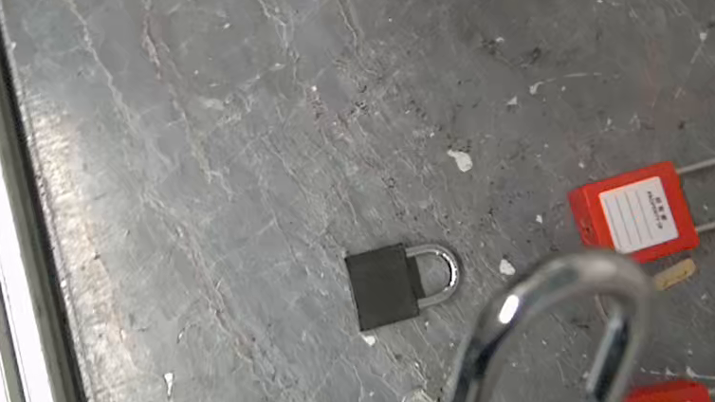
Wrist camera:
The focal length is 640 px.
Swiping on a touchscreen showing this image from the red padlock located at (633, 214) straight over to the small black padlock located at (387, 278), would the swipe go right or left?
=> left
If this photo were rotated 90 degrees clockwise, would the small black padlock located at (387, 278) end up below or above the red padlock located at (633, 214)?
=> above
Using screen coordinates where y increases downward, is the dy needed to move a cursor from the red padlock located at (633, 214) to the small black padlock located at (387, 278) positive or negative?
=> positive
